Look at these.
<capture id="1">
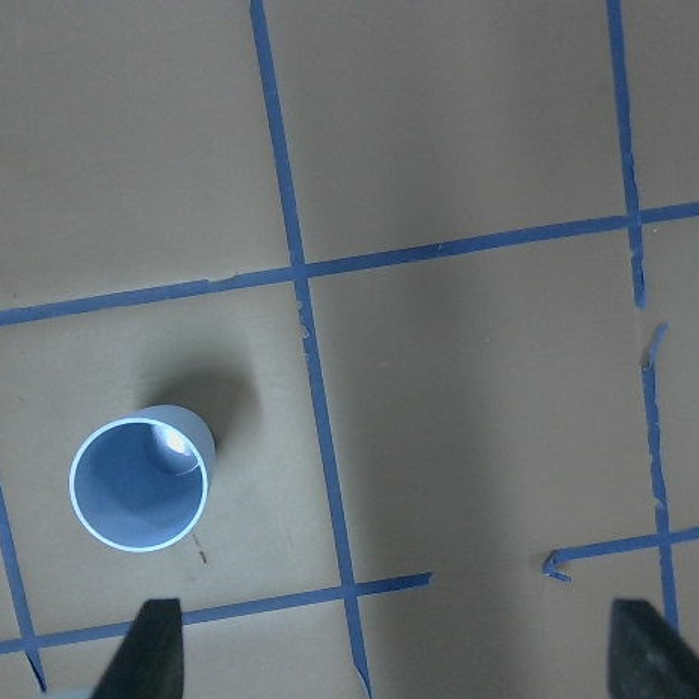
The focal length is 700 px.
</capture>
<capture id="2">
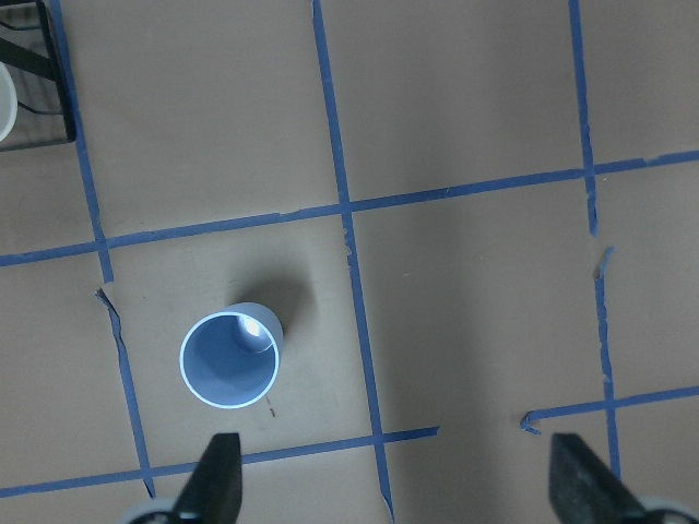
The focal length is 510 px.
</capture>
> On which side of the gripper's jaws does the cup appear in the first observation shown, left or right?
Left
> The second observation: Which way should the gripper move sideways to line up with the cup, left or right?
Left
